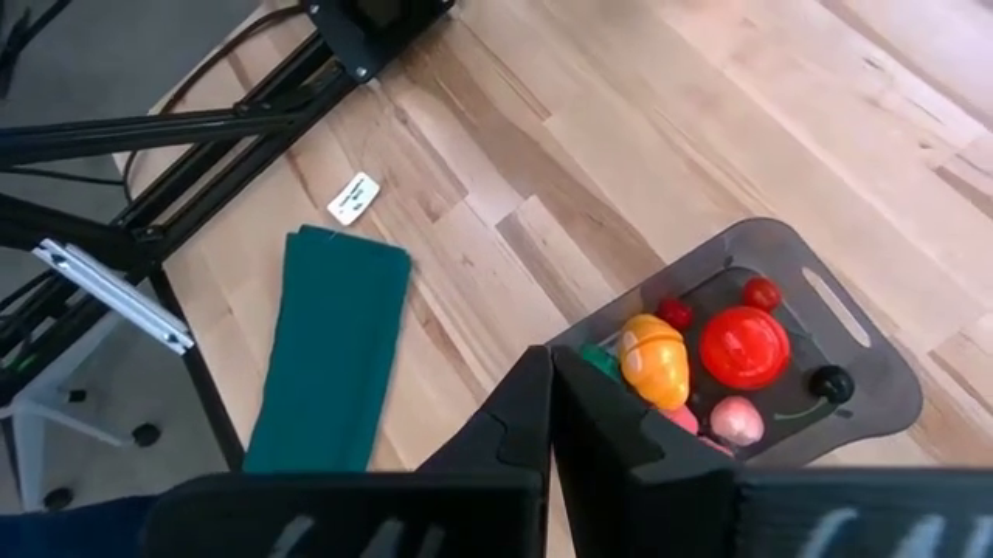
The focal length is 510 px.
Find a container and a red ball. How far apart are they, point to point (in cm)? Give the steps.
Container: pixel (869, 349), depth ≈ 33.4 cm
Red ball: pixel (742, 344), depth ≈ 32.1 cm
Difference in the image plane ≈ 9.2 cm
Depth difference = 33.4 - 32.1 = 1.3 cm
Distance = √(difference in the image plane² + depth difference²) = √(9.2² + 1.3²) = 9.3 cm
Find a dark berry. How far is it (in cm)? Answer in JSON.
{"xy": [835, 385], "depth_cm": 32.4}
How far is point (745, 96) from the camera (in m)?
0.40
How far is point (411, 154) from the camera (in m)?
0.48
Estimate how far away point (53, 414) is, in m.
1.52
